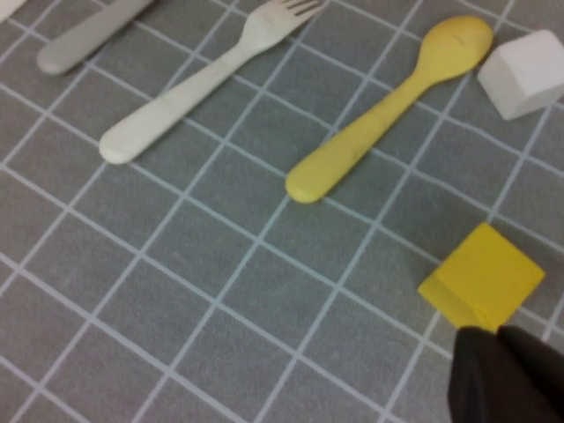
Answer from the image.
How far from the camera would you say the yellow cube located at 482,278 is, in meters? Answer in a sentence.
The yellow cube located at 482,278 lies at roughly 0.234 m from the camera.

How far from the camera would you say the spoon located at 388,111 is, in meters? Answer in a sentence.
The spoon located at 388,111 lies at roughly 0.297 m from the camera.

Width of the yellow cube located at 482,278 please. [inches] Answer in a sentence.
The real width of the yellow cube located at 482,278 is roughly 1.8 in.

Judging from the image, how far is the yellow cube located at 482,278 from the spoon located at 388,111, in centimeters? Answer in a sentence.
In the real scene, the yellow cube located at 482,278 and the spoon located at 388,111 are separated by 11.0 cm, point to point.

